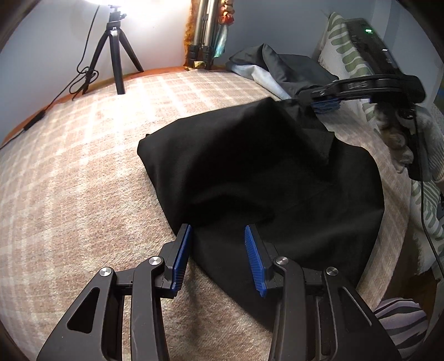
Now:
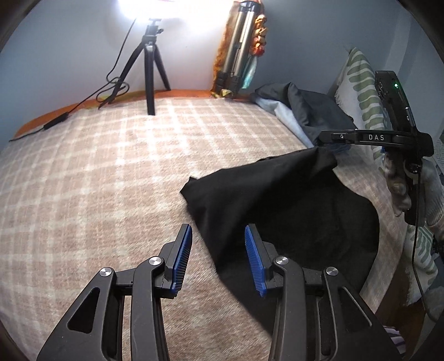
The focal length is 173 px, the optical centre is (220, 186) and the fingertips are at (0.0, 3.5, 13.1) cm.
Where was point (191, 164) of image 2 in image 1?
[155, 129]
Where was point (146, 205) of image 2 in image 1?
[106, 174]
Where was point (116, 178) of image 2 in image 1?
[82, 155]
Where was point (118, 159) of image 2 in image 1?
[85, 138]
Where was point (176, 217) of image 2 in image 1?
[135, 181]
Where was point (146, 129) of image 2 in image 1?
[114, 107]
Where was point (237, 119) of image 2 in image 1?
[210, 85]
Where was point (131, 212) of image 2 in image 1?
[92, 183]
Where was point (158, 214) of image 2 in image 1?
[116, 180]
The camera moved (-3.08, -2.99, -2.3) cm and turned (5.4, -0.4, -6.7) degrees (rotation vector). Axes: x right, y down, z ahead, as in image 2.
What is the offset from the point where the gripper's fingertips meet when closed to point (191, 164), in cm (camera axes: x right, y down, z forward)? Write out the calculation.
In image 1: (155, 129)
Lens distortion: too large to triangulate
Estimated depth ≈ 21.5 cm
Right of the camera = (x - centre x) · depth / focal length = (191 - 220) · 21.5 / 173 = -3.6 cm
Down from the camera = (y - centre y) · depth / focal length = (164 - 186) · 21.5 / 173 = -2.7 cm
From the fingertips = (right, down, depth) - fingertips = (-3.6, -2.7, 21.5) - (0.0, 3.5, 13.1) = (-3.6, -6.2, 8.4) cm
Would closing now pinch that exact spot? no
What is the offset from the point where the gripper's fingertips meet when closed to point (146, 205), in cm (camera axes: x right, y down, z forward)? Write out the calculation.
In image 1: (106, 174)
Lens distortion: too large to triangulate
Estimated depth ≈ 16.3 cm
Right of the camera ≈ -7.5 cm
Down from the camera ≈ 1.9 cm
From the fingertips = (right, down, depth) - fingertips = (-7.5, 1.9, 16.3) - (0.0, 3.5, 13.1) = (-7.5, -1.6, 3.2) cm
Would closing now pinch that exact spot? no
